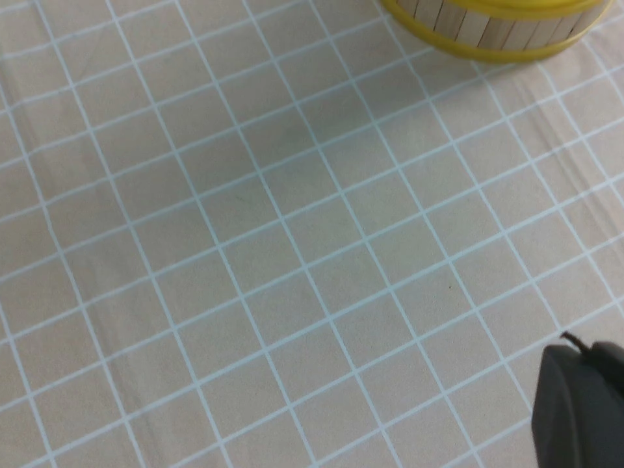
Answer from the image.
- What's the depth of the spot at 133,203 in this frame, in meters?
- Roughly 0.426 meters from the viewpoint.
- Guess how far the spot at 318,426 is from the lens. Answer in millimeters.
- The spot at 318,426 sits about 382 millimeters away.
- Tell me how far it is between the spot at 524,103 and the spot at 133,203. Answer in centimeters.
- Approximately 31.1 centimeters.
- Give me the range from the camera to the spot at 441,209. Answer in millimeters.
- Maybe 434 millimeters.
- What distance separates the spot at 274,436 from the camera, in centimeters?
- Estimated at 37.9 centimeters.
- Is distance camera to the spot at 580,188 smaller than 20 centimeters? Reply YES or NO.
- NO
